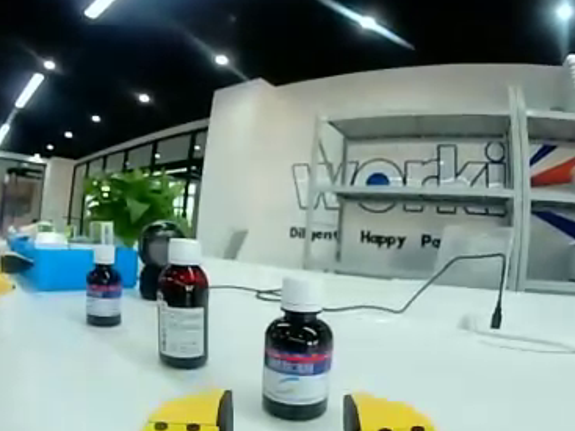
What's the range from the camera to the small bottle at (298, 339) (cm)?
20.2 cm
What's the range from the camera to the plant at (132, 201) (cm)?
81.3 cm
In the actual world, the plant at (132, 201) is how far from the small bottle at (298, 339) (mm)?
778 mm
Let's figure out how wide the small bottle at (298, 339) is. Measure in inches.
1.7 in
